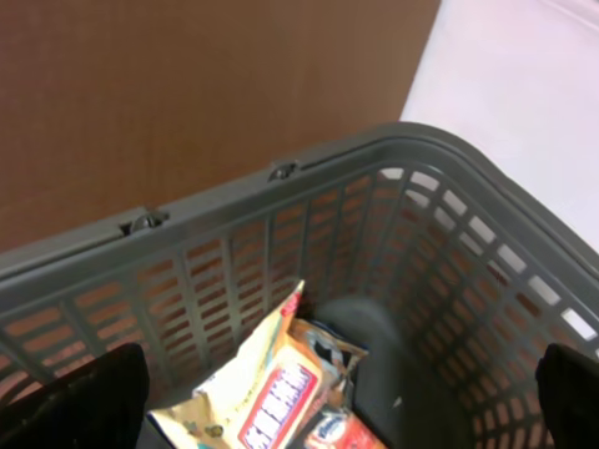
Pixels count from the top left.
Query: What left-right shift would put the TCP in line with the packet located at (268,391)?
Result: 2.5 in left
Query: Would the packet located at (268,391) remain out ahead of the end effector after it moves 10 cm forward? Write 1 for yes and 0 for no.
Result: 1
